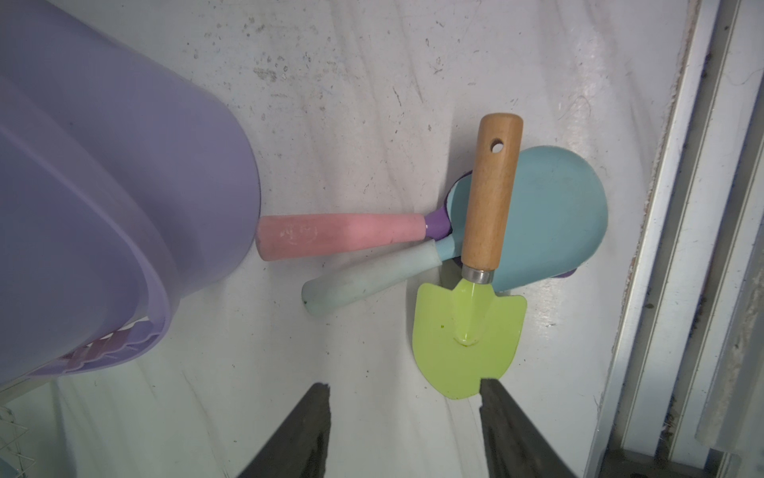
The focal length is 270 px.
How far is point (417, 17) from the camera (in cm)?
17.4
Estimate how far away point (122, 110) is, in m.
0.110
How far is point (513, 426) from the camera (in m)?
0.071
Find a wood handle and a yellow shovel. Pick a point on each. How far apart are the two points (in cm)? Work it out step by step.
Wood handle: at (499, 130), depth: about 13.5 cm
Yellow shovel: at (468, 324), depth: about 17.2 cm
Gap across the image: about 10.2 cm
Depth gap = 17.2 - 13.5 = 3.7 cm
Total distance = sqrt(gap across the image^2 + depth gap^2) = sqrt(10.2^2 + 3.7^2) = 10.9 cm
